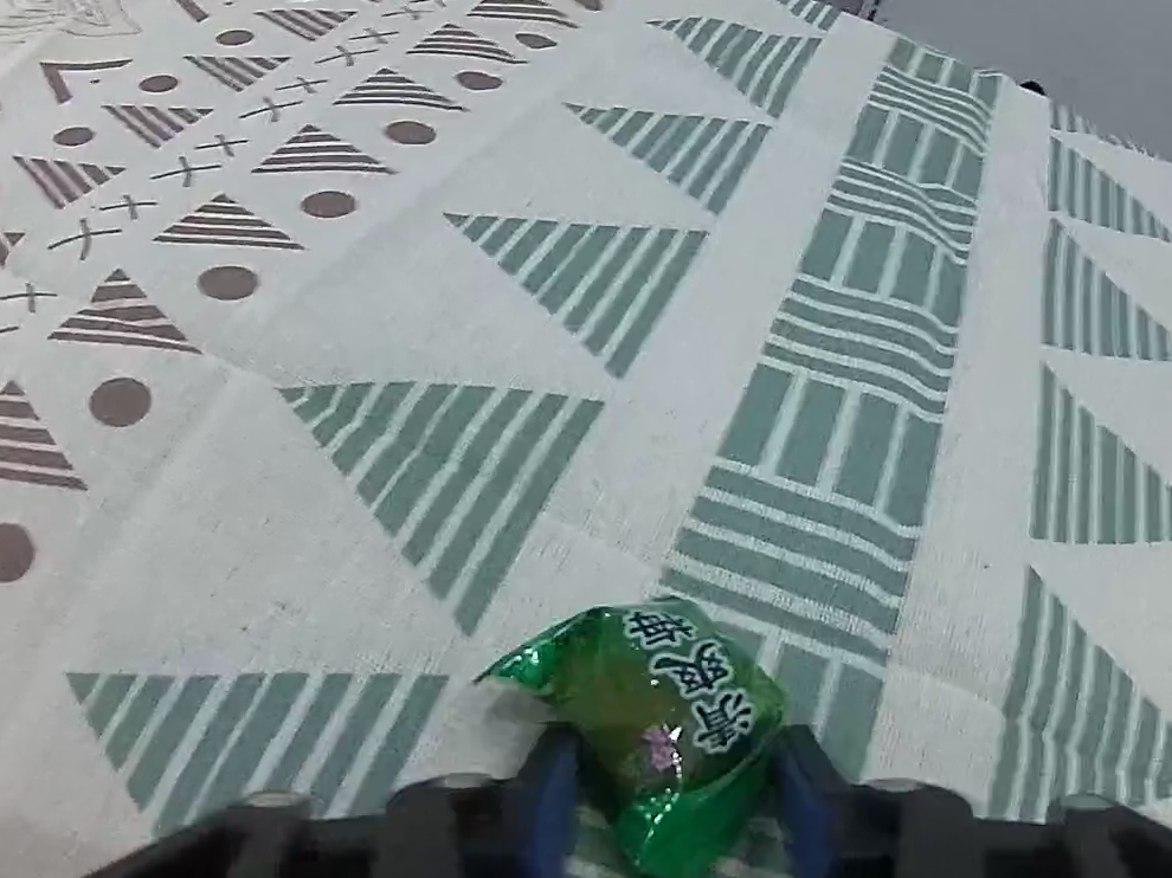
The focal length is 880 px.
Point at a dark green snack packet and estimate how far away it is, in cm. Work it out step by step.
Location: (673, 709)
Edges: (576, 615), (744, 823)
Span in pixels = sqrt((744 - 576)^2 + (823 - 615)^2) = 267 px
Real span ≈ 4.4 cm
Distance = focal length * real span / span in pixels = 880 * 4.4 / 267 = 14.5 cm
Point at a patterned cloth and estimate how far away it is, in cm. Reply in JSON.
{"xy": [264, 303], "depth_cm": 20.2}
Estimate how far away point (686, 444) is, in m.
0.21
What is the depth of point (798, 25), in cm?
34.8
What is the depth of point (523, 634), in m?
0.17
